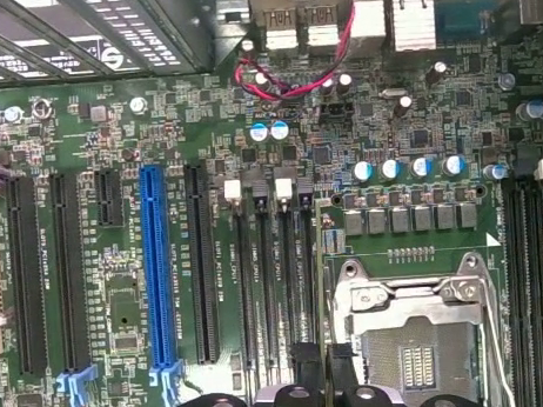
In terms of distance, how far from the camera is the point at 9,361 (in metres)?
0.224

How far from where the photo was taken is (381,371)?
208mm

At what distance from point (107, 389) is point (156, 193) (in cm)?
9.6

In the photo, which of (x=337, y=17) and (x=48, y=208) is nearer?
(x=337, y=17)

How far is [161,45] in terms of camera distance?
0.182 metres

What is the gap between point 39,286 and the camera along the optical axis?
221 millimetres

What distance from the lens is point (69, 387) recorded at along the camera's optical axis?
0.683ft

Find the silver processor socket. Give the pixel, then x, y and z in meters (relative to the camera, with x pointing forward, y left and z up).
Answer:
(417, 337), at (0.208, -0.067, -0.061)

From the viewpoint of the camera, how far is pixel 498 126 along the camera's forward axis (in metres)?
0.209

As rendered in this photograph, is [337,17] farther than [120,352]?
No

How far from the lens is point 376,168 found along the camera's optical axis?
212 millimetres

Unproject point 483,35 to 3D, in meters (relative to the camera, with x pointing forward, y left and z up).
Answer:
(0.210, -0.099, 0.078)

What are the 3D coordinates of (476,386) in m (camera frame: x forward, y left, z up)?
(0.206, -0.095, -0.085)

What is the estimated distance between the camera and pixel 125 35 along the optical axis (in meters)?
0.171

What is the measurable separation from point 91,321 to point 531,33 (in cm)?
24.0

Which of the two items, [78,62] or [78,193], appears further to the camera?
[78,193]

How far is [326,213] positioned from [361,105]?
0.173 feet

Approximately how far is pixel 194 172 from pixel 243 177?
2.3cm
